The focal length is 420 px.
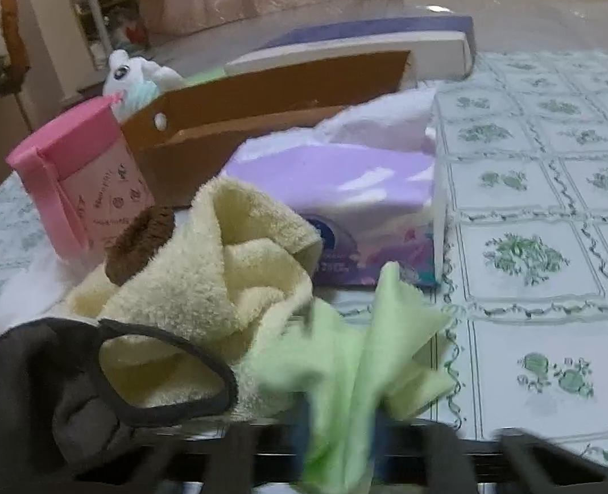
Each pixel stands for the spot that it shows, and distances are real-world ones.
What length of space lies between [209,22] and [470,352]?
2.348m

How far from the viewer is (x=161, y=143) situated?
54.1 centimetres

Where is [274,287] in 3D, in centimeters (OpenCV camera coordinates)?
(-1.4, 2.0, 20.7)

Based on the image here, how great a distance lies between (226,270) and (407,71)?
0.930 ft

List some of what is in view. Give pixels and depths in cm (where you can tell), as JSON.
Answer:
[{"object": "black face mask", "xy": [9, 403], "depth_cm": 13.5}, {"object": "purple tissue pack", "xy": [356, 198], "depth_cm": 20.9}, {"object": "yellow towel", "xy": [226, 278], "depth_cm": 18.5}, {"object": "brown hair tie", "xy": [143, 244]}, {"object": "light green cloth", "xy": [373, 352], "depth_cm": 13.1}]

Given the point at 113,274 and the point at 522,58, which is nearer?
the point at 113,274

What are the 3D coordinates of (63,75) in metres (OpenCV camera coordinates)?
(-1.097, -0.807, 1.599)

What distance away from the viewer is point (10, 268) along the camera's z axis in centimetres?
40.0

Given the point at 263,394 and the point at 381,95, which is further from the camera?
the point at 381,95

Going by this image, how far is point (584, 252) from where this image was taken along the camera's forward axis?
0.718 ft

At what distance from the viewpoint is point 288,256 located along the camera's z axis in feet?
0.711

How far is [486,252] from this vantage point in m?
0.240

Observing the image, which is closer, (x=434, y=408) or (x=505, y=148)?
(x=434, y=408)

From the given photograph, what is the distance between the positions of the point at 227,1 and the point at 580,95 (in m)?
2.048

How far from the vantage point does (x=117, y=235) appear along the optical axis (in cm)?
28.3

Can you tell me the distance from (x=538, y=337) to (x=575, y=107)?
13.42 inches

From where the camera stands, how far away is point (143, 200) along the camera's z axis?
11.81 inches

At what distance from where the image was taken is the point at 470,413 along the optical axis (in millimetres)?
161
